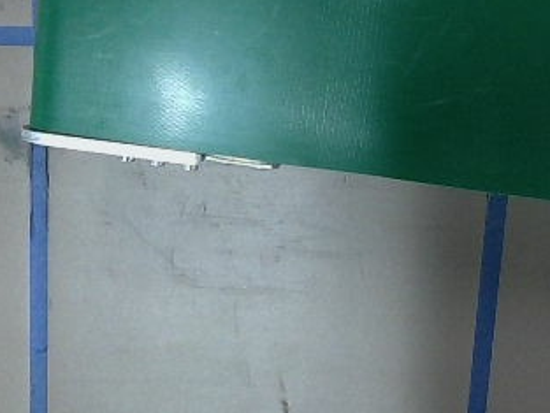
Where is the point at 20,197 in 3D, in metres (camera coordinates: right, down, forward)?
(-0.138, -0.005, 0.447)

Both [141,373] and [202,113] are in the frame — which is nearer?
[202,113]

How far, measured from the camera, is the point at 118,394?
18.31 inches

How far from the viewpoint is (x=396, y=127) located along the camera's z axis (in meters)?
0.347

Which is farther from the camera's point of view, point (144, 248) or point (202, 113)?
point (144, 248)

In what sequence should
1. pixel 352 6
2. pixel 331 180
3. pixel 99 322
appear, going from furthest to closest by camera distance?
1. pixel 99 322
2. pixel 331 180
3. pixel 352 6

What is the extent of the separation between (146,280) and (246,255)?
0.057 meters

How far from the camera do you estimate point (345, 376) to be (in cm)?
44.7

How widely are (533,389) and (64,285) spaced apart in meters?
0.259

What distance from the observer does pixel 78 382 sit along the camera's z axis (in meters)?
0.466

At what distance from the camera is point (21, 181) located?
445 mm

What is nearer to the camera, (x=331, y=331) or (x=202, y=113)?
(x=202, y=113)

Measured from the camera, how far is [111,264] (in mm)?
449

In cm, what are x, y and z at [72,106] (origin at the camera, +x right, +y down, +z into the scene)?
(-8.9, -4.4, 36.1)

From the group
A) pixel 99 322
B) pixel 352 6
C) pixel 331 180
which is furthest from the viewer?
pixel 99 322

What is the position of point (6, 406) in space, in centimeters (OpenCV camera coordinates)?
(-15.1, 11.2, 47.5)

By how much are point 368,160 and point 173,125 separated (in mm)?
87

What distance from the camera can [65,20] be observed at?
0.354 metres

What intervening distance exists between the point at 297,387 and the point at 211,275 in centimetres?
7.8

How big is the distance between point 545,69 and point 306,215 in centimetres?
14.8

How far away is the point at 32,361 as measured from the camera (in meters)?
0.467

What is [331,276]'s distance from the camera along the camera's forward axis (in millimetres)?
435

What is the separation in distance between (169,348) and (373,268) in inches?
4.76
